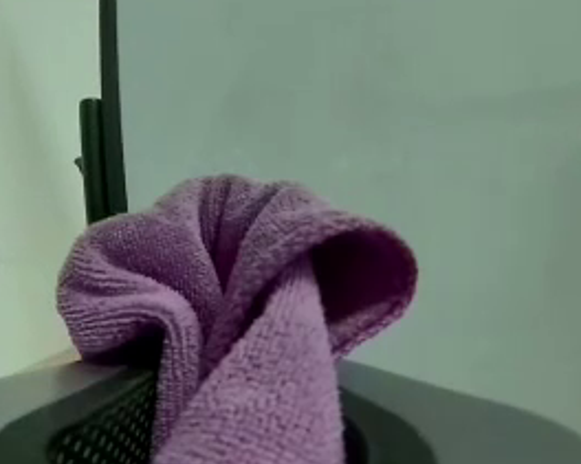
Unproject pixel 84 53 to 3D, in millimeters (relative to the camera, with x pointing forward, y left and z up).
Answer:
(614, 477, 421)

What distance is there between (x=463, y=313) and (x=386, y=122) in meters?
0.12

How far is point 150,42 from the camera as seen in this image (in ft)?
0.70

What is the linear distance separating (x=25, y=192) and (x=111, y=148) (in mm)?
453

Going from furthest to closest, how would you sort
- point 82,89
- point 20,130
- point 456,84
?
point 82,89, point 20,130, point 456,84

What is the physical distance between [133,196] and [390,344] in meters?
0.21

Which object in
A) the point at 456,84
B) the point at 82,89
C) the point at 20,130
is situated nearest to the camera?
the point at 456,84

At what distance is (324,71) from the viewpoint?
0.626 feet

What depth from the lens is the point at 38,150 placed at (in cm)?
52.1

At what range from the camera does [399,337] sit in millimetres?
207

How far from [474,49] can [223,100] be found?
0.16 meters

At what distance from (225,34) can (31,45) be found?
23.89 inches

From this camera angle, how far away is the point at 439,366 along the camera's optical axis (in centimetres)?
20.4

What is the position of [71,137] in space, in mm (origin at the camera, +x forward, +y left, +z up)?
(593, 468, 199)

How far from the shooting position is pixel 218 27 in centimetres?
20.0

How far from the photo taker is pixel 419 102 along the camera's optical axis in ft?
0.60

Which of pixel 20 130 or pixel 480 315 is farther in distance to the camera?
pixel 20 130

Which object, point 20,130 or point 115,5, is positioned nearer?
point 115,5

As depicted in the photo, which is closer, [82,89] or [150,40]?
[150,40]

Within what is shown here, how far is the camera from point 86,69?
24.56 inches

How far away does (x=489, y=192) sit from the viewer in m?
0.18

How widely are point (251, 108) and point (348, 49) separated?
0.07 m

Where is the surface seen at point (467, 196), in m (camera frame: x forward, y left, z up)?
(0.184, -0.102, 0.018)
